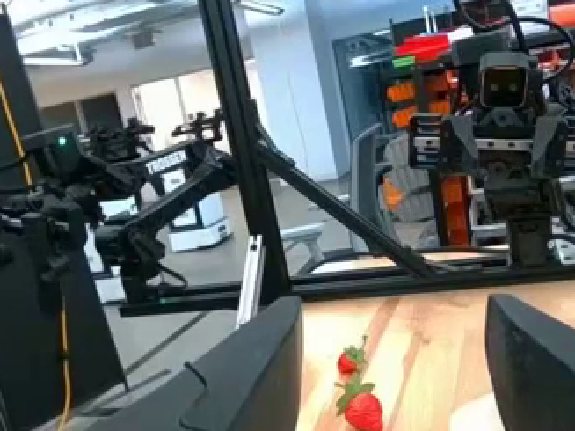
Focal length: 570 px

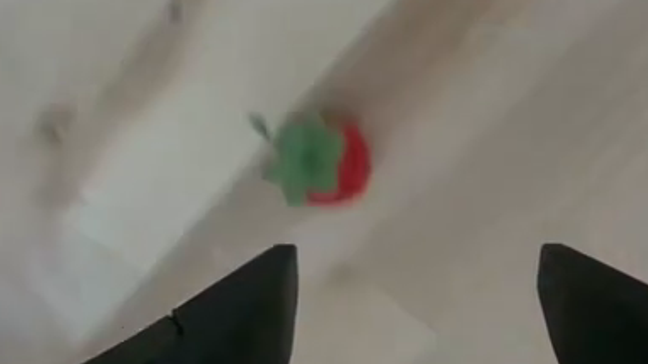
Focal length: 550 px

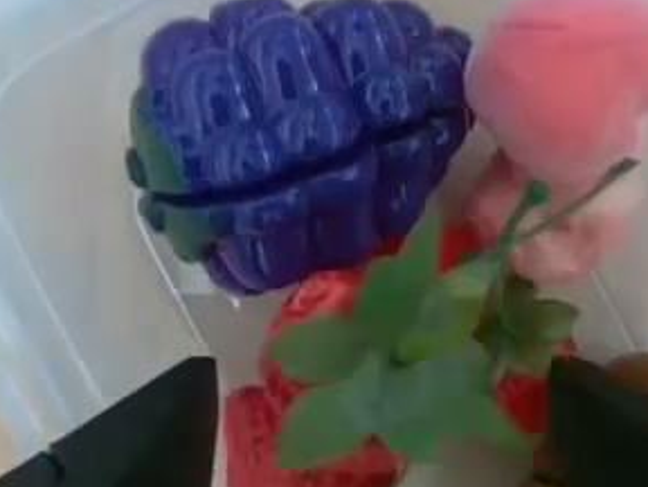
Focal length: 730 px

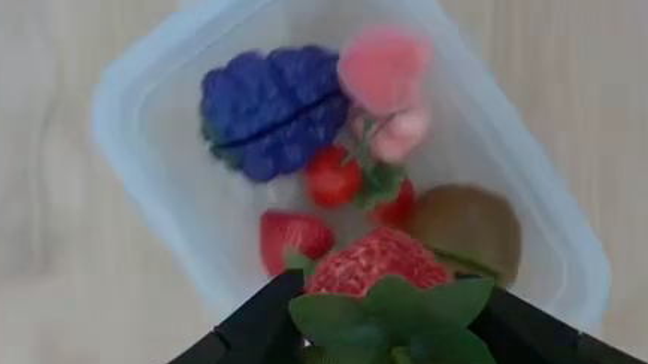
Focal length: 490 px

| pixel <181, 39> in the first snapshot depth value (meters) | 4.87 |
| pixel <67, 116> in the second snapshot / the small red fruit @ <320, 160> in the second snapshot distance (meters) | 0.09 |
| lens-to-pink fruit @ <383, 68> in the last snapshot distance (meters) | 0.17 |
